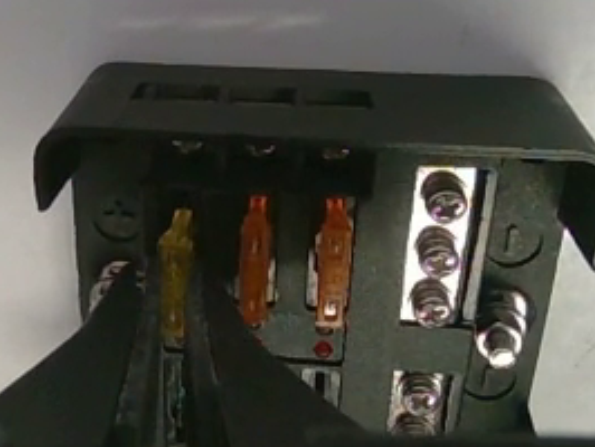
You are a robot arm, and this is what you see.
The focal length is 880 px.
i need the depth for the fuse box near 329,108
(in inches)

Approx. 5.7 inches

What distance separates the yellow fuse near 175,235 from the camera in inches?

Approx. 5.7 inches

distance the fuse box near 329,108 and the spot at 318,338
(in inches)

Approx. 1.7 inches

